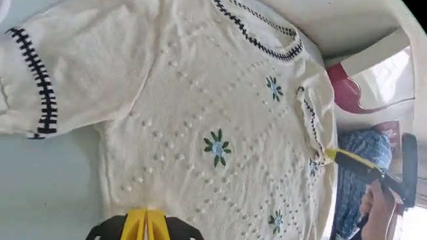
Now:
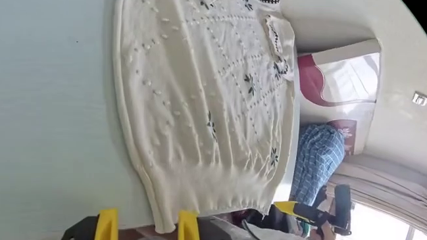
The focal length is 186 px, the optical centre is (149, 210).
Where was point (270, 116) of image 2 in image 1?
[297, 232]
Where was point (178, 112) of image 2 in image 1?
out of view
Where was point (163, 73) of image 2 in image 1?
out of view
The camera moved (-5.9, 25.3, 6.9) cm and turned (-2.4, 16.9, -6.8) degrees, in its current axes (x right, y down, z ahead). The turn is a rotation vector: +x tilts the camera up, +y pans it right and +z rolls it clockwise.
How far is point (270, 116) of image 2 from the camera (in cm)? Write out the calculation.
Same point in image 1: (297, 232)
Lens distortion: too large to triangulate
Depth ≈ 30.8 cm
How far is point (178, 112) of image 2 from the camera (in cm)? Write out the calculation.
Same point in image 1: out of view, so can't triangulate
Depth ≈ 19.5 cm
